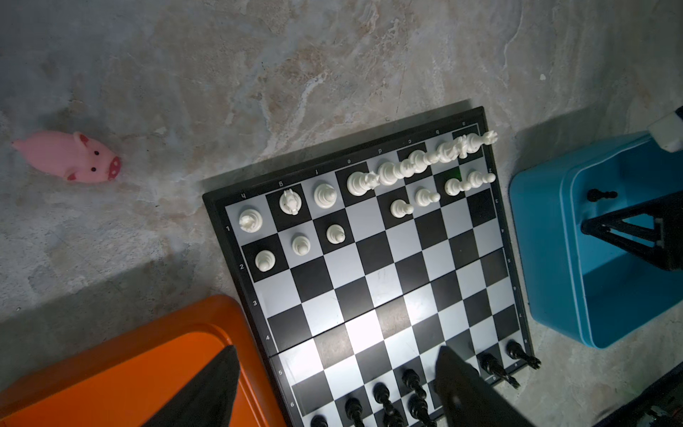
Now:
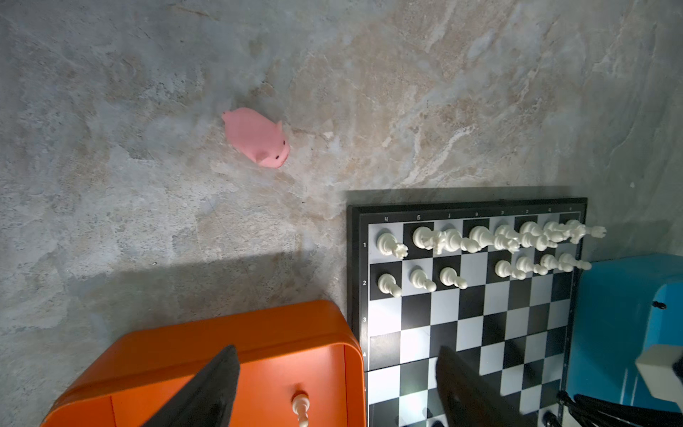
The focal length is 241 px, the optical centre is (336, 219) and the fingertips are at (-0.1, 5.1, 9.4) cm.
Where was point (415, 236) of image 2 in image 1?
[281, 203]
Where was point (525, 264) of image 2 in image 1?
[422, 197]
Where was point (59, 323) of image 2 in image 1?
out of view
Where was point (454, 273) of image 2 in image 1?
[339, 228]
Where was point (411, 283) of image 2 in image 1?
[294, 252]
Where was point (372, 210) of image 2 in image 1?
[226, 191]
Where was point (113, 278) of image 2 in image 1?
out of view
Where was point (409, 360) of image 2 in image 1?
[322, 330]
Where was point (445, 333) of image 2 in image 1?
[354, 292]
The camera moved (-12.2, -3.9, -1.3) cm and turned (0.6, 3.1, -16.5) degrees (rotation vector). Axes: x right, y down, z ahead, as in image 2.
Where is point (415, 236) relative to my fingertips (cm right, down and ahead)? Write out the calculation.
In image 1: (281, 203)
Lens distortion: small
Corrected for the turn = (281, 203) rotated by (-0.6, -3.1, 16.5) degrees = (274, 188)
Shift in x = 274 - 415 = -141 px
Pixels from centre = 274 - 336 = -62 px
Depth = (focal length * move right - pixels from centre * move ahead) / shift = (241 * (-12.2) - (-62) * (-1.3)) / (-141) = (-2940.2 - 80.6) / (-141) = -3020.8 / (-141) = 21.4 cm
Right of the camera = (x - centre x) * depth / focal length = (415 - 336) * 21.4 / 241 = 7.0 cm
Down from the camera = (y - centre y) * depth / focal length = (236 - 219) * 21.4 / 241 = 1.5 cm
Offset = (right, down, depth) - fingertips = (7.0, 1.5, 21.4) - (-0.1, 5.1, 9.4) = (7.1, -3.6, 12.0) cm
Between the fingers? no
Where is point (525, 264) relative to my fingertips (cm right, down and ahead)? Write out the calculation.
In image 1: (422, 197)
Lens distortion: small
Corrected for the turn = (422, 197) rotated by (-0.6, -3.1, 16.5) degrees = (410, 223)
Shift in x = 410 - 525 = -115 px
Pixels from centre = 410 - 336 = 74 px
Depth = (focal length * move right - pixels from centre * move ahead) / shift = (241 * (-12.2) - 74 * (-1.3)) / (-115) = (-2940.2 - (-96.2)) / (-115) = -2844 / (-115) = 24.7 cm
Right of the camera ~ 19.4 cm
Down from the camera ~ 4.3 cm
Offset = (right, down, depth) - fingertips = (19.4, 4.3, 24.7) - (-0.1, 5.1, 9.4) = (19.5, -0.8, 15.3) cm
Between the fingers? no
